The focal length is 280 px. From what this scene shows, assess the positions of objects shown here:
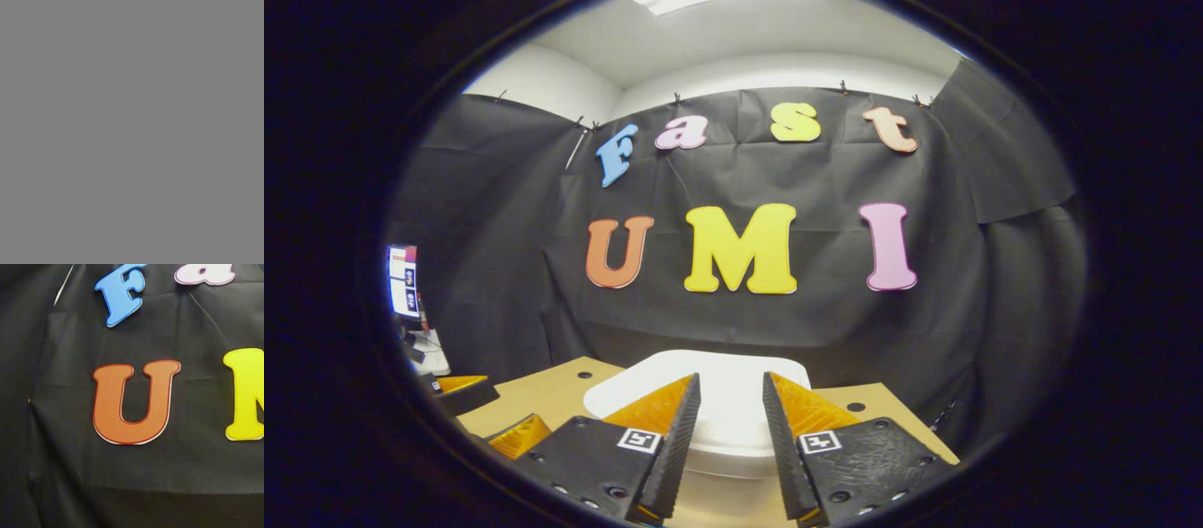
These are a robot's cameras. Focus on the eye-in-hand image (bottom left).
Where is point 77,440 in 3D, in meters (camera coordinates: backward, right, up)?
(-0.884, -0.184, -0.152)

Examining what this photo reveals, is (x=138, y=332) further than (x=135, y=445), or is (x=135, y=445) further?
(x=138, y=332)

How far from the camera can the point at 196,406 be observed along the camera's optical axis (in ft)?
2.548

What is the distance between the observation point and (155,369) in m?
0.868

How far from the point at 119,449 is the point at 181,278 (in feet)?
2.340

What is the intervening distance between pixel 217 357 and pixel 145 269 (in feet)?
1.805

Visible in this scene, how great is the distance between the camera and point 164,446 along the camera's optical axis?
2.523 feet

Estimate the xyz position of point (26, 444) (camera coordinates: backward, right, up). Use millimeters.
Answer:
(-900, -380, -169)

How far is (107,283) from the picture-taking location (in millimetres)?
1078

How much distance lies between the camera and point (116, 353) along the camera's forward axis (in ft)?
3.155

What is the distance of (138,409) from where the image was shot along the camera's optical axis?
84.7 cm

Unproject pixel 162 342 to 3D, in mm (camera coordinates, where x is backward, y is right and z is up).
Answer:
(-903, 92, 200)

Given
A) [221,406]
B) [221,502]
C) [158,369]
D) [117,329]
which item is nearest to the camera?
[221,502]

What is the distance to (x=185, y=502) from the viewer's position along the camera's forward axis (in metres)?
0.684

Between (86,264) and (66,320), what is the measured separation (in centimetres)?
37.0

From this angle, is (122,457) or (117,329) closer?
(122,457)

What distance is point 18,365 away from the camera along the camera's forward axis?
92.5 centimetres

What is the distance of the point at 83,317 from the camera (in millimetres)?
1058

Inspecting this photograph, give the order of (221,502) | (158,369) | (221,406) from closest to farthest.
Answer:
1. (221,502)
2. (221,406)
3. (158,369)

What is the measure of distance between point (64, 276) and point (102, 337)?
1.420 ft

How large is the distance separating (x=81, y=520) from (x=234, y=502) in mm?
522

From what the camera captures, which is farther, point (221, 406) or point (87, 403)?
point (87, 403)

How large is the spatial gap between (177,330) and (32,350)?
1.753 feet
